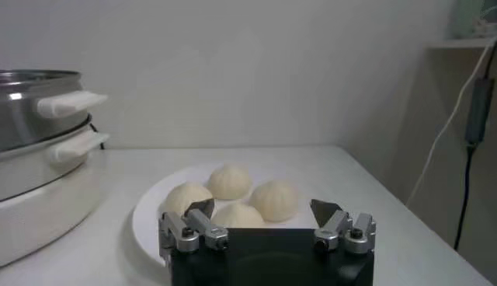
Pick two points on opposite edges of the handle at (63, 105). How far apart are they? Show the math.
Physical size ≈ 8.8 cm
Opposite edges: (38, 111), (106, 96)
Size in pixels = √((106 - 38)² + (111 - 96)²) = 70 px
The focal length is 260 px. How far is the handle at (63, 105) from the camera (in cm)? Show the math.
Depth = focal length · physical size / size in pixels = 260 · 8.8 / 70 = 32.7 cm
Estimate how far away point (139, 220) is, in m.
0.373
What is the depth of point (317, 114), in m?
0.703
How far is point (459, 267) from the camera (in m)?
0.329
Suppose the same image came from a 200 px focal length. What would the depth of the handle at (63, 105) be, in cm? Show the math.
Depth = focal length · physical size / size in pixels = 200 · 8.8 / 70 = 25.1 cm
